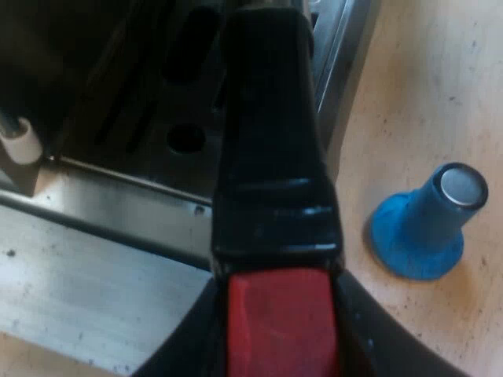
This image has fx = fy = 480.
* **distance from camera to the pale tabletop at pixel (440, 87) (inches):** 12.6
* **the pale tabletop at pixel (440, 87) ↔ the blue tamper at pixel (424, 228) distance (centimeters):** 13.2
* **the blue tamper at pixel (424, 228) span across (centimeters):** 4.3
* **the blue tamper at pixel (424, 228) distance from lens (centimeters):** 23.0
